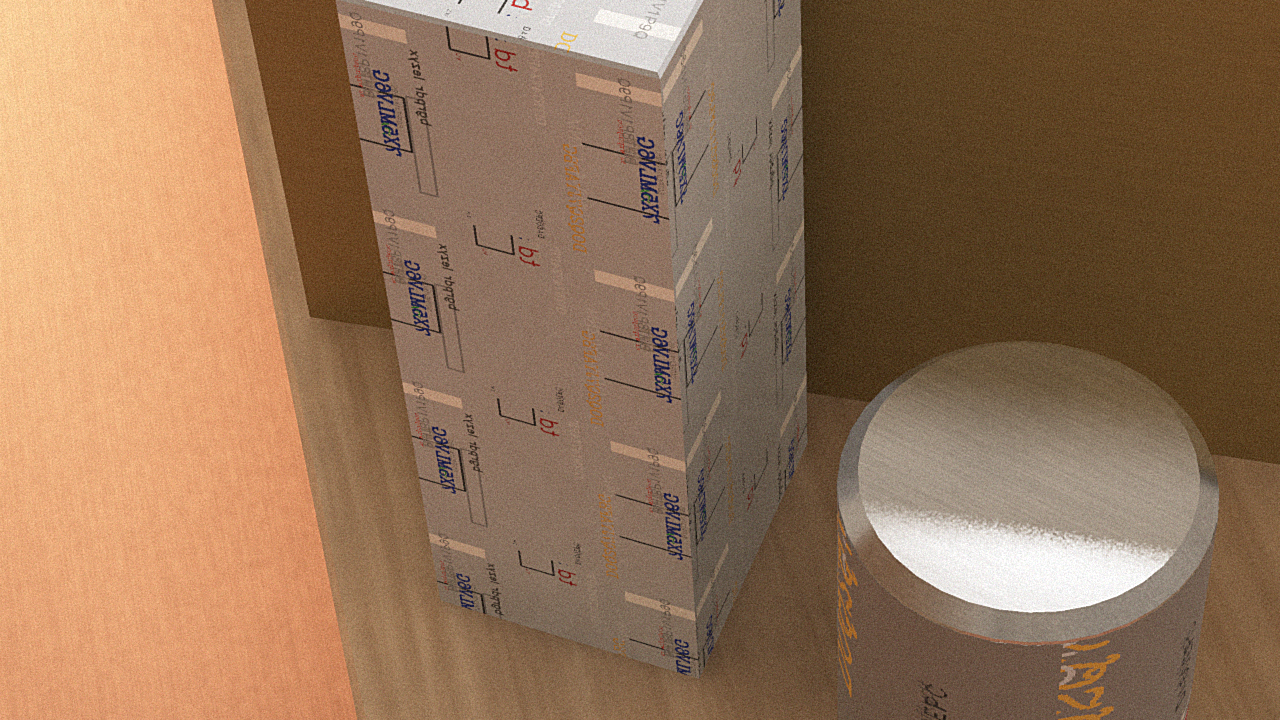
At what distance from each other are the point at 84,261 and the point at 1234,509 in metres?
0.991

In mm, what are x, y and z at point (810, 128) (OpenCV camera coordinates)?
(38, -51, 678)

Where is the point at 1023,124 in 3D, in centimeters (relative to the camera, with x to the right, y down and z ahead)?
(8.3, -5.1, 66.2)

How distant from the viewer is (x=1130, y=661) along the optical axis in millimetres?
584

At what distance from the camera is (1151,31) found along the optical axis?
632mm

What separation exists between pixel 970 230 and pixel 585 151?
14.7 centimetres

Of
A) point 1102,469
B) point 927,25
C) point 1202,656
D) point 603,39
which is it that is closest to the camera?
point 603,39

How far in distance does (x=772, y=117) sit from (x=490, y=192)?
2.74 inches

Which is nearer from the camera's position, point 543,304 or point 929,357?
point 543,304

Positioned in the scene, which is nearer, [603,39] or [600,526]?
[603,39]

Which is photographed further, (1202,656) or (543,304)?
(1202,656)

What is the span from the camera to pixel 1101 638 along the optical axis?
1.882 feet

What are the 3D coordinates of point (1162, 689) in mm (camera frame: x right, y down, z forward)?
(103, 65, 603)

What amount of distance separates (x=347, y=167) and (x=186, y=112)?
970 millimetres

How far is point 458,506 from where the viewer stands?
0.681 m

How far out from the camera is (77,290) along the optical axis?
1595mm

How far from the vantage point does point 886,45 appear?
0.653 m

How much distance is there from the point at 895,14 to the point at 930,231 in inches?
2.63

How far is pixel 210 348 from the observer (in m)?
1.564

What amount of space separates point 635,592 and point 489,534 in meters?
0.035

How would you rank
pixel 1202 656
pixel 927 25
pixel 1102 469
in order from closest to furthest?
pixel 1102 469 < pixel 927 25 < pixel 1202 656

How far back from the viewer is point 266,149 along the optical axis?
2.668 feet

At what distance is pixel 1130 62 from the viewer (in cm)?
64.0
